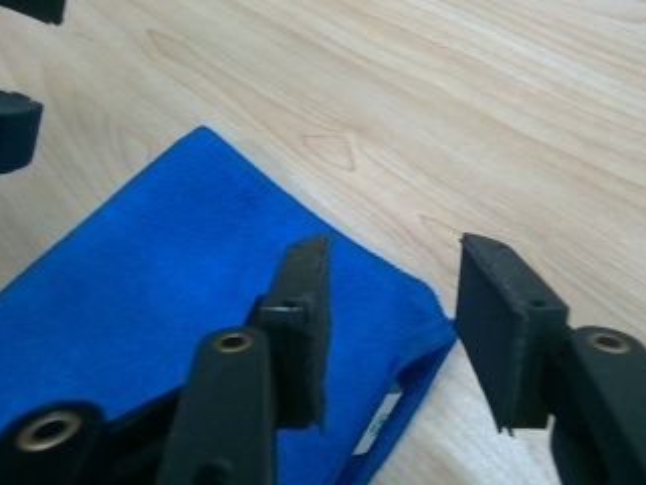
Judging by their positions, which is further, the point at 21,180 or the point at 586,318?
the point at 21,180

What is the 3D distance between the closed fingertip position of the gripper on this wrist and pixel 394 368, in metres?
0.041

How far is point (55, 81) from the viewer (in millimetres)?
246

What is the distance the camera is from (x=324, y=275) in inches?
3.55

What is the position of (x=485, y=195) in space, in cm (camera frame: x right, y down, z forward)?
(6.9, -2.0, 18.1)

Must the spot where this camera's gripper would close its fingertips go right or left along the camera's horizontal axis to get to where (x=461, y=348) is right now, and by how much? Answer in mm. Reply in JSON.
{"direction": "right", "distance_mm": 32}

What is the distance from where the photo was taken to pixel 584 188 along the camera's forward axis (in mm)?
177

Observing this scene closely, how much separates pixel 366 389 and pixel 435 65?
0.539 feet

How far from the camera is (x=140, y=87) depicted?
0.774 ft

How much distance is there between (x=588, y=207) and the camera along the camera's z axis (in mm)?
172

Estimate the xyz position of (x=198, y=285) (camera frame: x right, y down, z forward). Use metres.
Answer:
(-0.048, 0.017, 0.175)

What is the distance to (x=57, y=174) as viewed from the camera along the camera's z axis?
21.5cm

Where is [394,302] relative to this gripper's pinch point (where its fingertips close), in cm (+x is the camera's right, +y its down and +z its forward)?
(0.7, 1.4, 3.9)

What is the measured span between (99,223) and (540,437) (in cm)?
17.8

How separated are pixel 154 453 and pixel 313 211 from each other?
134 millimetres

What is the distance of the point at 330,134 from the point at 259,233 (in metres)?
0.063

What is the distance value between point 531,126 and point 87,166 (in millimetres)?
208

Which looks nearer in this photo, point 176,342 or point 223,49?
point 176,342

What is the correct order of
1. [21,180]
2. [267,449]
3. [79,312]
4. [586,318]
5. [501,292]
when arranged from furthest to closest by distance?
[21,180] > [79,312] > [586,318] > [501,292] > [267,449]

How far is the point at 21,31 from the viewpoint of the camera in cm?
27.0

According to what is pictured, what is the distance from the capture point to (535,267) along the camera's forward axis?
0.164m

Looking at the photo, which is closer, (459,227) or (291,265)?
(291,265)

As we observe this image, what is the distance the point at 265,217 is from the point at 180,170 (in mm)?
39

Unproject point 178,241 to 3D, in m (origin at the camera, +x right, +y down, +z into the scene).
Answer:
(-0.057, 0.000, 0.180)

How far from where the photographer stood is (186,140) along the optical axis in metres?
0.183

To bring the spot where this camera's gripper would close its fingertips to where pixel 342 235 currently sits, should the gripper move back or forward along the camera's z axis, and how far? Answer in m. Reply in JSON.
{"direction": "forward", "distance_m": 0.057}

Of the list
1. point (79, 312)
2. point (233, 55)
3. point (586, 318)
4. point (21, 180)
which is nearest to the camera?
point (586, 318)
